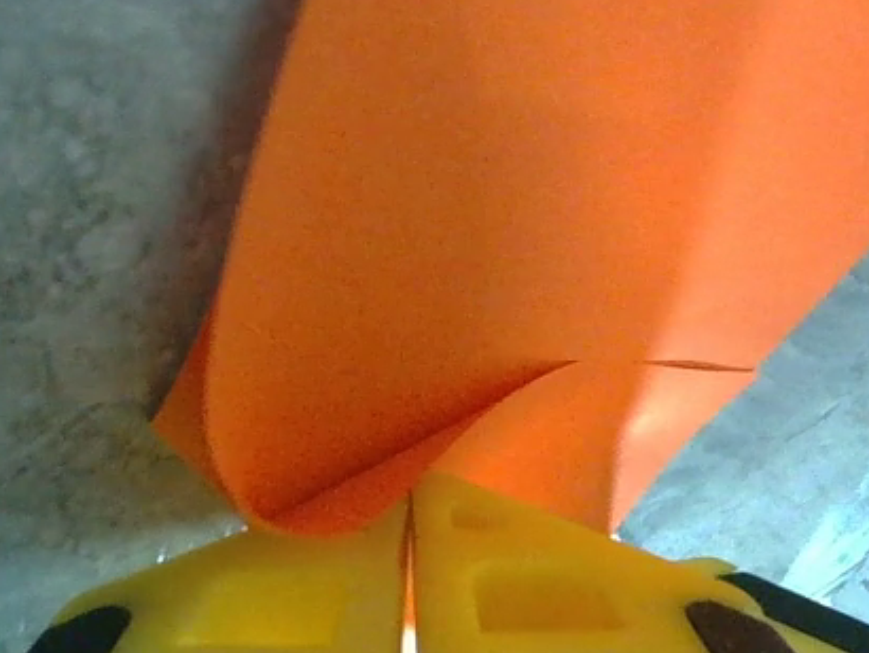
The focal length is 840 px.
Q1. Please find the distance between the paper at (655, 81) and the gripper's fingertips. (in cm)
A1. 5.5

